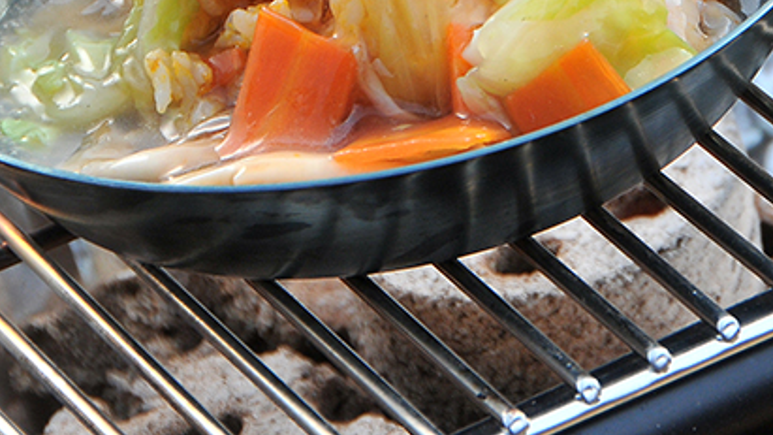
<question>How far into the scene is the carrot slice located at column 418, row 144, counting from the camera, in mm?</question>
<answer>That's 418 mm.</answer>
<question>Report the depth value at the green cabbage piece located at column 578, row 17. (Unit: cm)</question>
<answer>Close to 42.0 cm.</answer>
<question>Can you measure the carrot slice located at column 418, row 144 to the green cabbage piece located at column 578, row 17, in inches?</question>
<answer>Roughly 1.4 in.</answer>
